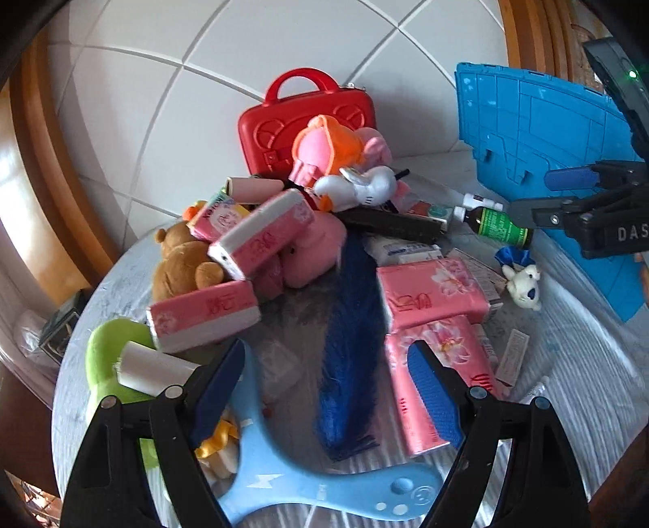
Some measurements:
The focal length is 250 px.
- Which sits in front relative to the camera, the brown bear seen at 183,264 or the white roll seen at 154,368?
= white roll
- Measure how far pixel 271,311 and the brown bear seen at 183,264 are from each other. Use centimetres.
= 13.5
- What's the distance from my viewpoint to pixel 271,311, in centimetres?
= 33.4
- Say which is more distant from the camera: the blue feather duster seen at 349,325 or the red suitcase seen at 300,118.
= red suitcase
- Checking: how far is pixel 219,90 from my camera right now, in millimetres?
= 474
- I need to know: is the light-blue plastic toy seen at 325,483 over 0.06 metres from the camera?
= Yep
